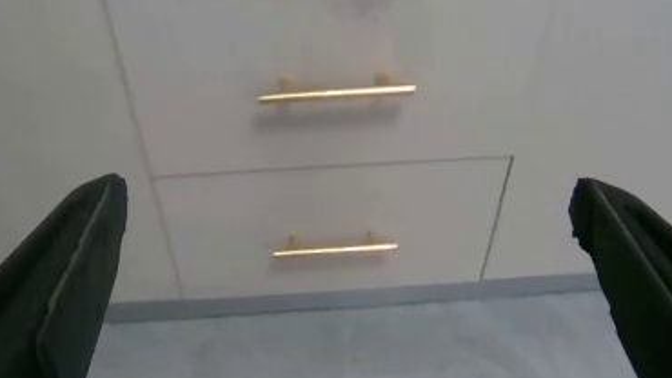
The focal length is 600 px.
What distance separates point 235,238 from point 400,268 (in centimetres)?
24.1

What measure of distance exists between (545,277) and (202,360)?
20.20 inches

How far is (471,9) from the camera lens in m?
0.581

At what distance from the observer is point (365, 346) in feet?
2.646

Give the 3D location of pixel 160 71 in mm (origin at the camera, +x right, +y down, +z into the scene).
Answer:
(-172, -115, 579)

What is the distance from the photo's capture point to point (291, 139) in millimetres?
658

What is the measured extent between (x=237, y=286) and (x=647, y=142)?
1.825 feet

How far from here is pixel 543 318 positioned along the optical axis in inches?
33.19

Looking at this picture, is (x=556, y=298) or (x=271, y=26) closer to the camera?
(x=271, y=26)

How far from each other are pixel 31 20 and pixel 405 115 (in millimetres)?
381

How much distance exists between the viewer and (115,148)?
635mm

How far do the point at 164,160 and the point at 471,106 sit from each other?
0.343 m

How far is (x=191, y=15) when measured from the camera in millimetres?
545

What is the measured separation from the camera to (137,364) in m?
0.788

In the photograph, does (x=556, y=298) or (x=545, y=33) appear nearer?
(x=545, y=33)

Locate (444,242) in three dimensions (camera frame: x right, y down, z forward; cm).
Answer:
(14.6, 7.3, 81.0)

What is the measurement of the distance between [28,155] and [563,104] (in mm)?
591

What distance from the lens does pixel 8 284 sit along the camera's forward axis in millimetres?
89

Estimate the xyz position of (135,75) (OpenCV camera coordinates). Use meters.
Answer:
(-0.198, -0.111, 0.579)

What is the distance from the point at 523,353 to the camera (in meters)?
0.803
